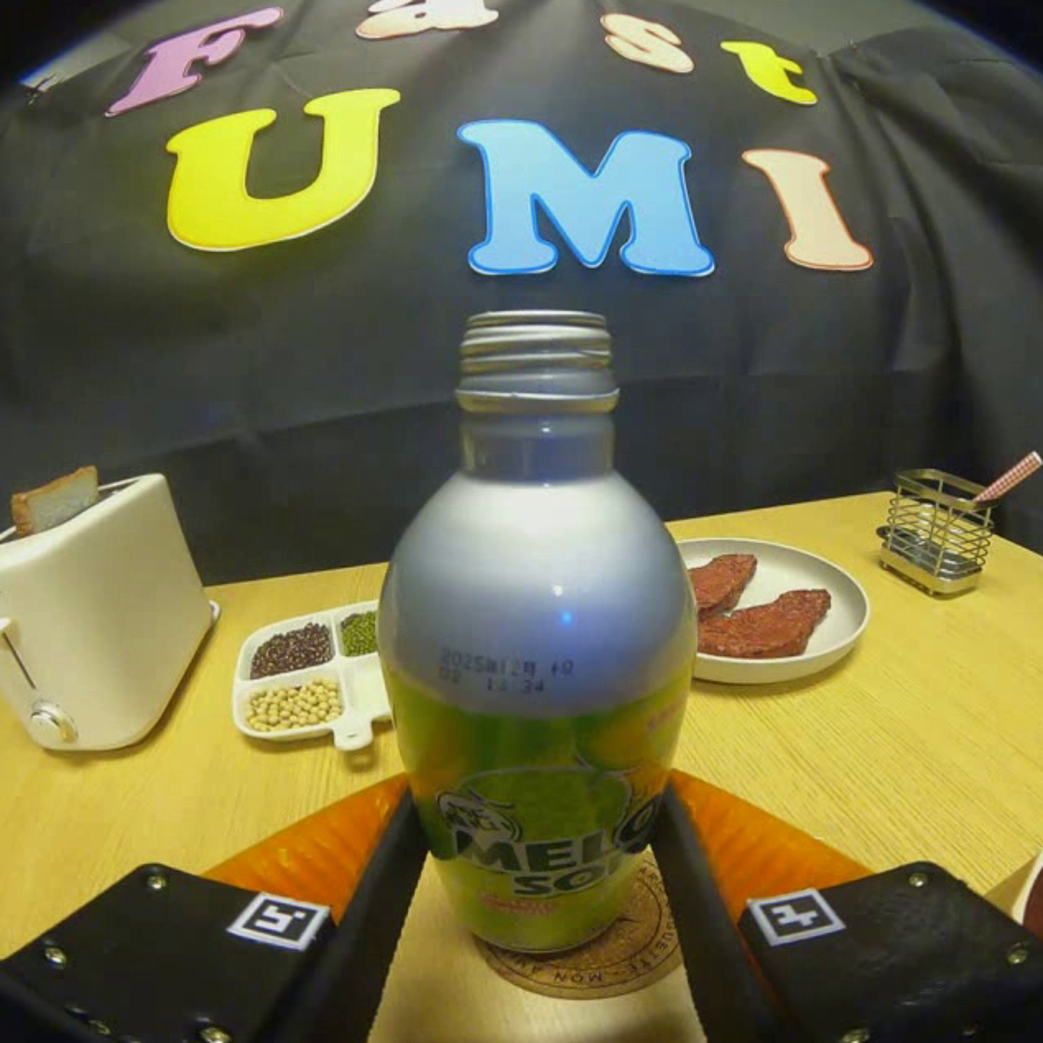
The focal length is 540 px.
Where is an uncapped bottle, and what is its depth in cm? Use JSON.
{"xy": [537, 644], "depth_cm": 8.2}
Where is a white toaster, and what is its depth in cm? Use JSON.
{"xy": [86, 622], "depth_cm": 21.5}
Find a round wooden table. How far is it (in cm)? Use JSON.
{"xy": [986, 726], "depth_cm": 23.0}
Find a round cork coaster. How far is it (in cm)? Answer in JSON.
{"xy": [625, 959], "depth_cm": 14.8}
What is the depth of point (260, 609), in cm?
42.4
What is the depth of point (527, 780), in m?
0.092
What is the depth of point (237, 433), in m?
0.503
